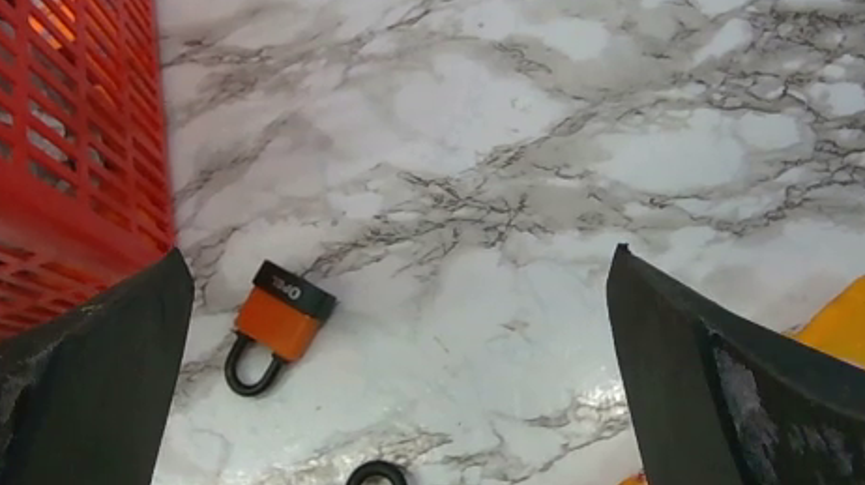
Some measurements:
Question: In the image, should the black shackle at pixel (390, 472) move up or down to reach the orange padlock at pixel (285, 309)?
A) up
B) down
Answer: A) up

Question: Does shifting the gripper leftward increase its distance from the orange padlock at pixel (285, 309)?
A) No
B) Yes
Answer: A) No

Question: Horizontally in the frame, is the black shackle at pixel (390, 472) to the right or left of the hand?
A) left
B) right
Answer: A) left

